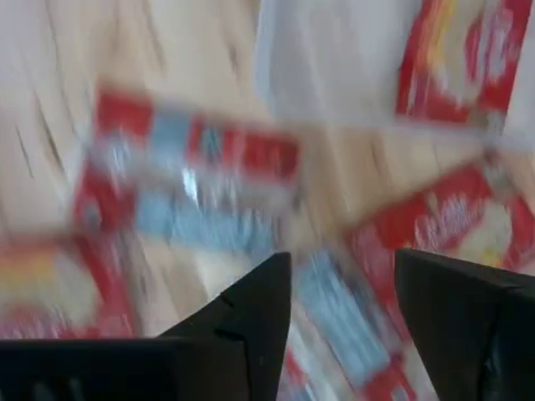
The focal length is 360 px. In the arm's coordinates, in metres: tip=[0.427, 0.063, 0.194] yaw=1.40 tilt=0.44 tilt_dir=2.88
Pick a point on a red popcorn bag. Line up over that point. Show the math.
Red popcorn bag: pixel (39, 287)
Where the gripper would land: (311, 246)
Error right in the image ≈ -0.212 m
Error up in the image ≈ -0.030 m
Image right, in the arm's axes = (cos(yaw), sin(yaw)) = (cos(1.40), sin(1.40)) = (0.170, 0.985)
Image up, in the arm's axes = (-sin(yaw), cos(yaw)) = (-0.985, 0.170)
Move = error right × image right + error up × image up = -0.212 × (0.170, 0.985) + (-0.030) × (-0.985, 0.170) = (-0.006, -0.214) m
Goal = tip + move = (0.427, 0.063) + (-0.006, -0.214) = (0.421, -0.151) m
Distance to move = √((-0.006)² + (-0.214)²) = 0.214 m
Lined up already (within 0.02 m)? 0.214 ≥ 0.02, so no
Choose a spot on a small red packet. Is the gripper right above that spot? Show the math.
Small red packet: pixel (463, 54)
Where the gripper would land: (311, 246)
Error right in the image ≈ 0.130 m
Error up in the image ≈ 0.165 m
Image right, in the arm's axes = (cos(yaw), sin(yaw)) = (cos(1.40), sin(1.40)) = (0.170, 0.985)
Image up, in the arm's axes = (-sin(yaw), cos(yaw)) = (-0.985, 0.170)
Move = error right × image right + error up × image up = 0.130 × (0.170, 0.985) + 0.165 × (-0.985, 0.170) = (-0.140, 0.156) m
Goal = tip + move = (0.427, 0.063) + (-0.140, 0.156) = (0.287, 0.219) m
Distance to move = √((-0.140)² + 0.156²) = 0.210 m
Lined up (within 0.02 m)? 0.210 ≥ 0.02, so no
